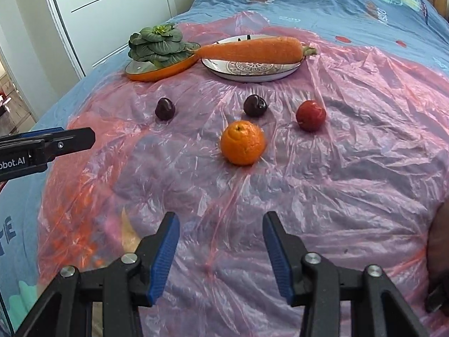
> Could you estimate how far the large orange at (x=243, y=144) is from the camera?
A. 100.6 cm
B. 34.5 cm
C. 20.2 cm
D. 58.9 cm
C. 20.2 cm
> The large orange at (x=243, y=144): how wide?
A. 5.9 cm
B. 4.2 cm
B. 4.2 cm
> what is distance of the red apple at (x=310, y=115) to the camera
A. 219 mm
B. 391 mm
A. 219 mm
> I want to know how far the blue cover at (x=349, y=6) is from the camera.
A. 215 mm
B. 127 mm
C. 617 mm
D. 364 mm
C. 617 mm
